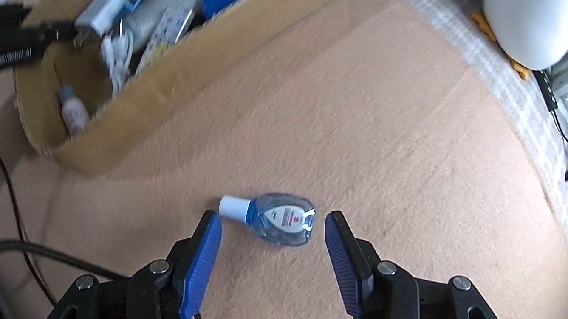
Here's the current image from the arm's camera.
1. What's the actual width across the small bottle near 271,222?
2.6 cm wide.
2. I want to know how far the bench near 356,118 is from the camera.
17.8 cm or so.
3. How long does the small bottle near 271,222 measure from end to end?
close to 5.7 cm
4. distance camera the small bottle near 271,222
That's 14.3 cm.
